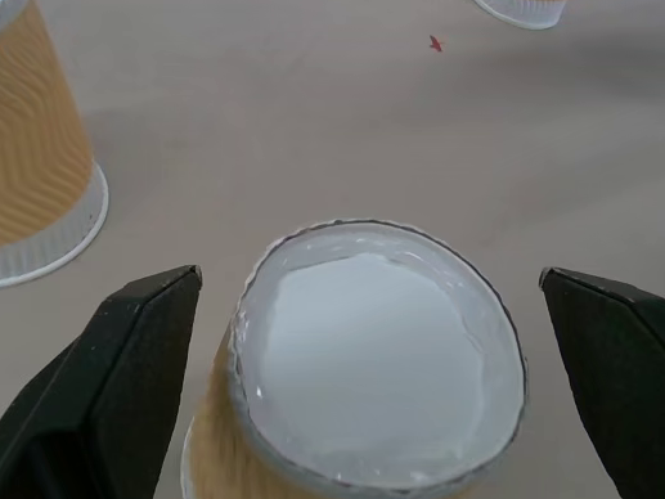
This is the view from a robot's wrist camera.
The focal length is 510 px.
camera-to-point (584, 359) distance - 87 millimetres.
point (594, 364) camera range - 84 millimetres.
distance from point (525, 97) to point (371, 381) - 258 millimetres.
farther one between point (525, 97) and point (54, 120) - Point (525, 97).
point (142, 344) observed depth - 73 millimetres.
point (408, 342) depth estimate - 87 millimetres.
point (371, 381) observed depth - 81 millimetres.
